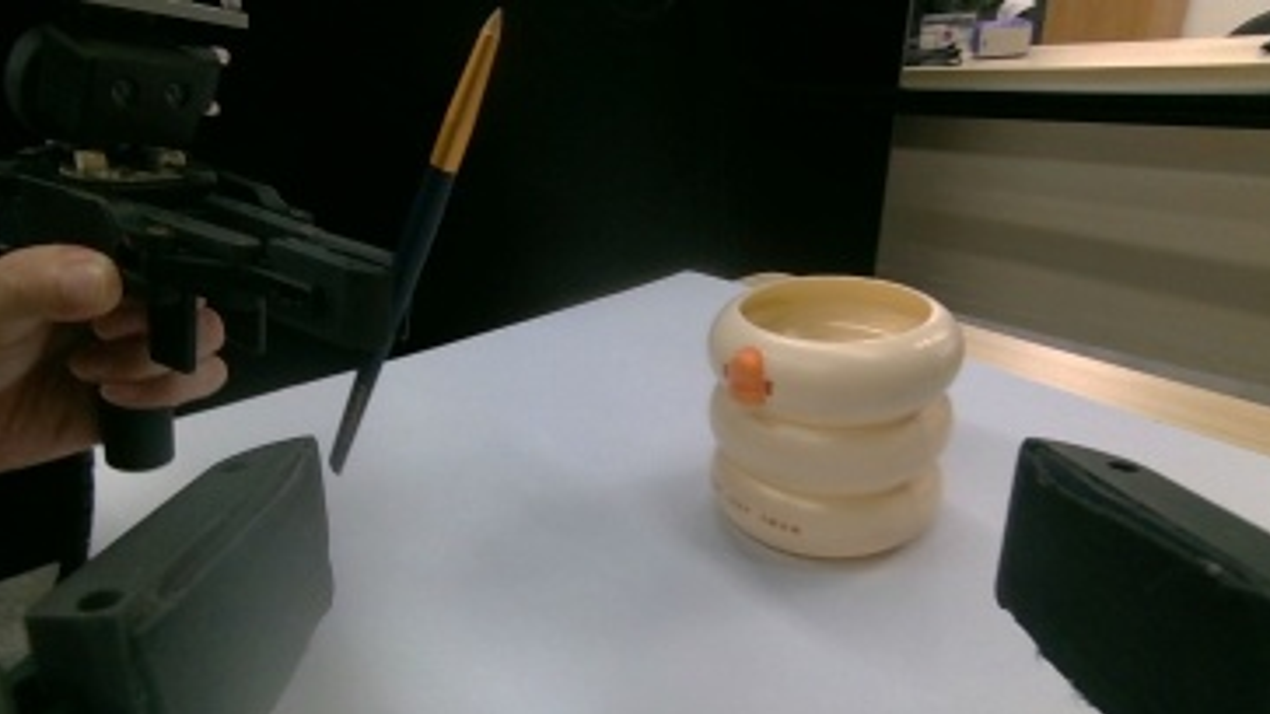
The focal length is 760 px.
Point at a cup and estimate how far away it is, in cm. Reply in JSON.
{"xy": [841, 348], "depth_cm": 28.2}
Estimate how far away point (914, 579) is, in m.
0.311
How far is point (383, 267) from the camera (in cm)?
21.4
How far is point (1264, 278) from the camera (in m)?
1.189
